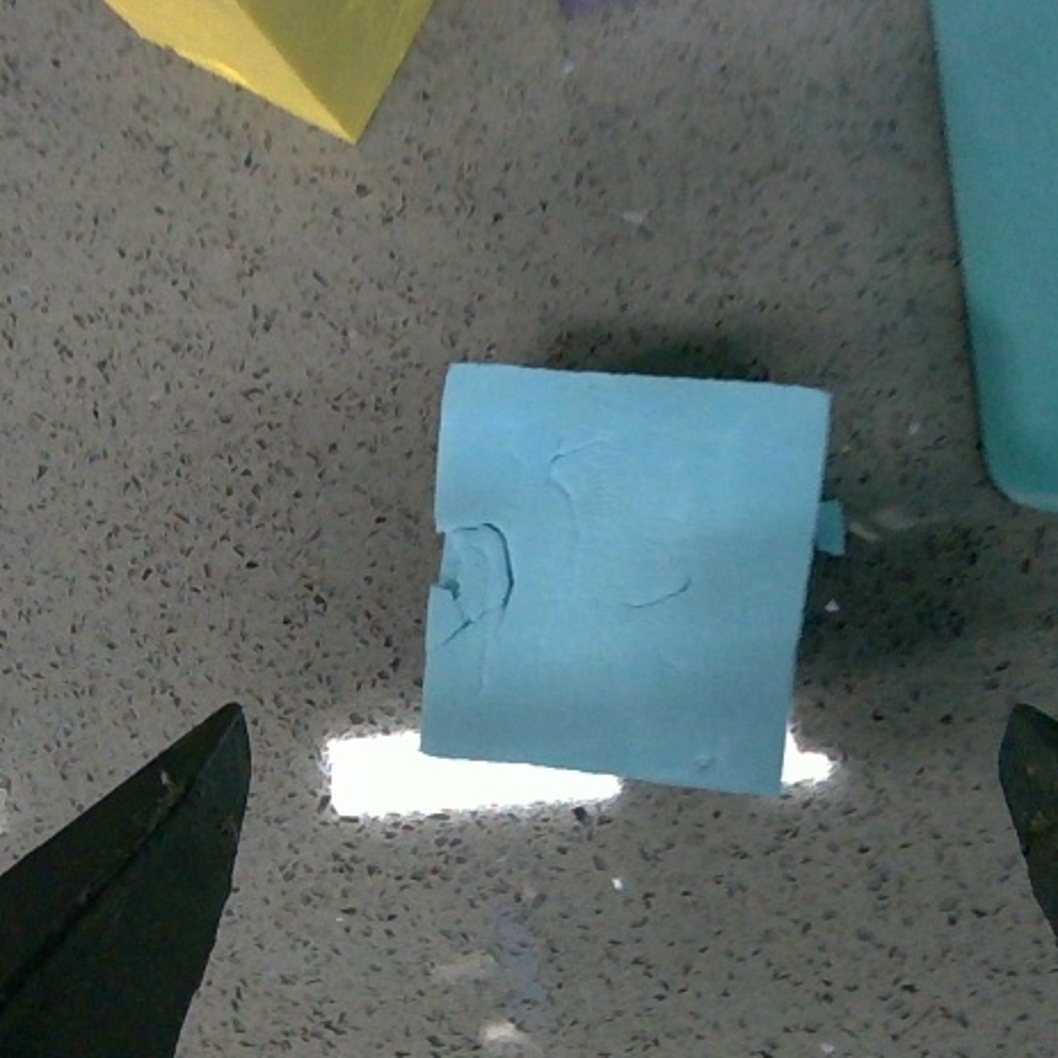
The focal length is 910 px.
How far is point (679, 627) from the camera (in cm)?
13.3
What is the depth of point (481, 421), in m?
0.137
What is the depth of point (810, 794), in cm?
18.4
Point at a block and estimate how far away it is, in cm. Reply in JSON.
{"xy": [627, 519], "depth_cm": 13.4}
